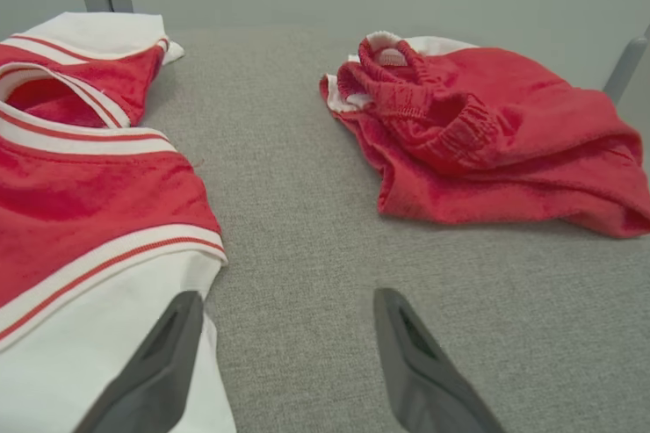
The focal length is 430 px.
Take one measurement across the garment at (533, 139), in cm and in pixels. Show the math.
Actual span: about 16.9 cm
Edges: (339, 120), (641, 150)
Apparent span = sqrt((641 - 339)^2 + (150 - 120)^2) = 303 px
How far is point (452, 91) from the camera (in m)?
0.228
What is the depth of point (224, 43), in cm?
39.0
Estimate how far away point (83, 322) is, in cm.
17.5
